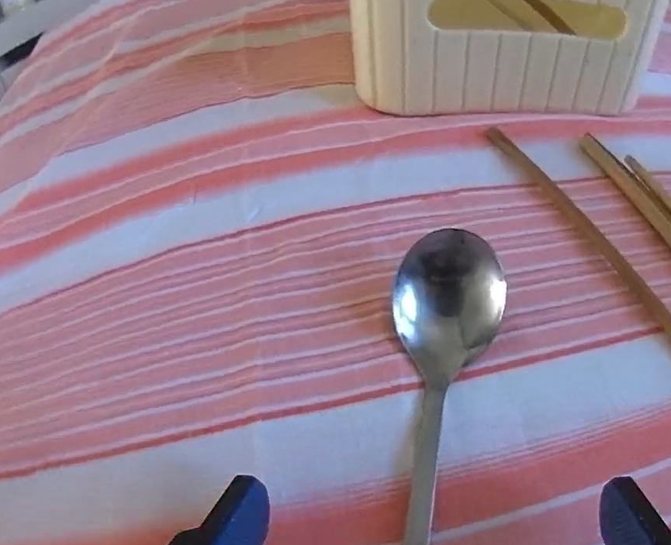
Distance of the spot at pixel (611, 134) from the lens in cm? 21 centimetres
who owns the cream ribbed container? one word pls Unknown
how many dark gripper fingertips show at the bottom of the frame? Two dark gripper fingertips are visible.
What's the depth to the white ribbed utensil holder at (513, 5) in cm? 18 centimetres
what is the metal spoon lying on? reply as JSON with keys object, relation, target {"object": "metal spoon", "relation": "on", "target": "striped cloth"}
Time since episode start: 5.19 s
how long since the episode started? It has been 5.19 s since the episode started.
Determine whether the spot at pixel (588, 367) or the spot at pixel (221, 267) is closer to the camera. The spot at pixel (588, 367)
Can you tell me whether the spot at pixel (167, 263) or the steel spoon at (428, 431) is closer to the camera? The steel spoon at (428, 431)
